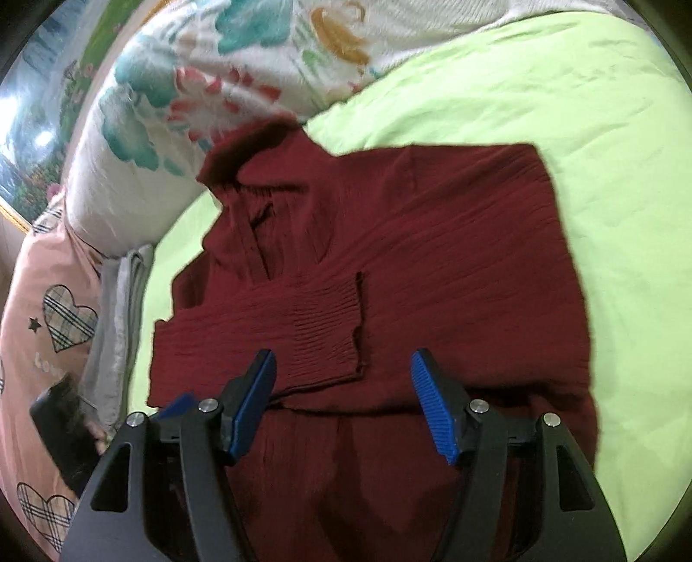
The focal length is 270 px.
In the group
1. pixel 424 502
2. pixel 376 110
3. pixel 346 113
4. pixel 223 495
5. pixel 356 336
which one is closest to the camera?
pixel 223 495

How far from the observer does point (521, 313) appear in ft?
0.357

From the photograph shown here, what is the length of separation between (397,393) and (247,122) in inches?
17.01

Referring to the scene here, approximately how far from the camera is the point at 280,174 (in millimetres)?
293

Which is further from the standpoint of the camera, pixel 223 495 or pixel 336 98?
pixel 336 98

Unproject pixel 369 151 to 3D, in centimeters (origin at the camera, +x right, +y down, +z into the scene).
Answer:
(2.4, -13.0, 23.5)

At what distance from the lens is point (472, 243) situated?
14.5 centimetres

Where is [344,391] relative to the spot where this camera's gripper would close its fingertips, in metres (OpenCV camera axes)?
(-0.001, 0.032, 0.032)

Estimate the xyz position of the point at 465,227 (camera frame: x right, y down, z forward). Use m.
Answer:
(0.076, -0.037, 0.152)

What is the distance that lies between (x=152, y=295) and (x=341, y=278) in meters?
0.488

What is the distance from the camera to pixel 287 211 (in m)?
0.275

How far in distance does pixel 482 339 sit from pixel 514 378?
0.095ft

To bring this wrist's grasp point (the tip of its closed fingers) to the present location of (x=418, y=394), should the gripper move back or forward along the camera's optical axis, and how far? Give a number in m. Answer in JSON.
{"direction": "back", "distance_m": 0.028}

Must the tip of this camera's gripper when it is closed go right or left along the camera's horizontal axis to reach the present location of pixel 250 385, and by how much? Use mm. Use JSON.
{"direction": "left", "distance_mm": 36}

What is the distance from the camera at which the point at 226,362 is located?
238mm

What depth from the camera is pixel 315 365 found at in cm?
18.4

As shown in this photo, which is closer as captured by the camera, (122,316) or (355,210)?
(355,210)

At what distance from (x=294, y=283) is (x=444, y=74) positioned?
0.299m

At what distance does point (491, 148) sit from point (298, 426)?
0.247m

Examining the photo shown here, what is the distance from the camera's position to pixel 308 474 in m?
0.147

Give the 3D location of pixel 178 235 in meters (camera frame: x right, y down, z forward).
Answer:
(-0.347, -0.105, 0.470)

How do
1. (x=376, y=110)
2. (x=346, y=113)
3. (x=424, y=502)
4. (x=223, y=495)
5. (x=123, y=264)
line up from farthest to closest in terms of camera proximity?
1. (x=123, y=264)
2. (x=346, y=113)
3. (x=376, y=110)
4. (x=424, y=502)
5. (x=223, y=495)

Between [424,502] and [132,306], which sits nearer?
[424,502]

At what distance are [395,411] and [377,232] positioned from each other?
0.424 ft

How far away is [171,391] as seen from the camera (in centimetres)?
26.0

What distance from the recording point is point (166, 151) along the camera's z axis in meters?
0.365

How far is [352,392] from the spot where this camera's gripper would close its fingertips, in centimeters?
4.2
